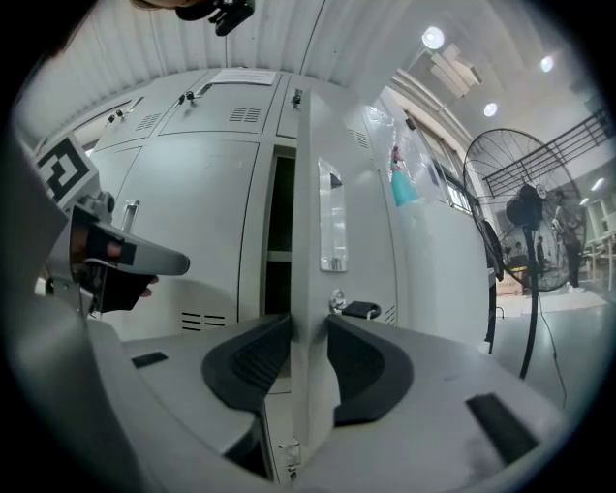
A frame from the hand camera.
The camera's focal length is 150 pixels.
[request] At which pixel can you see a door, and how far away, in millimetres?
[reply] 308,192, 117 mm
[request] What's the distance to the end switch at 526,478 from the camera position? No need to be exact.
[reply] I can't spot any end switch.
